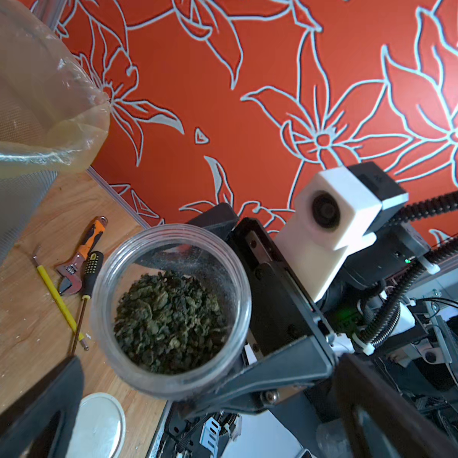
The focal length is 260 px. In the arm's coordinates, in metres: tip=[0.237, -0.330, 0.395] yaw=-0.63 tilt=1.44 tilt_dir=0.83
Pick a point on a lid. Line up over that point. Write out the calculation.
Lid: pixel (99, 431)
Spot straight below the gripper: below the picture
Gap right in the picture: about 0.082 m
Gap up in the picture: about 0.064 m
Picture right, in the arm's axes = (cos(yaw), sin(yaw)) = (cos(-0.63), sin(-0.63)) = (0.808, -0.589)
Picture up, in the arm's axes = (-sin(yaw), cos(yaw)) = (0.589, 0.808)
Move = gap right * picture right + gap up * picture up = 0.082 * (0.808, -0.589) + 0.064 * (0.589, 0.808) = (0.104, 0.003) m
Target = tip + move = (0.237, -0.330) + (0.104, 0.003) = (0.341, -0.327) m
Length of the move = sqrt(0.104^2 + 0.003^2) = 0.104 m
Lined up already (within 0.02 m)? 0.104 >= 0.02, so no
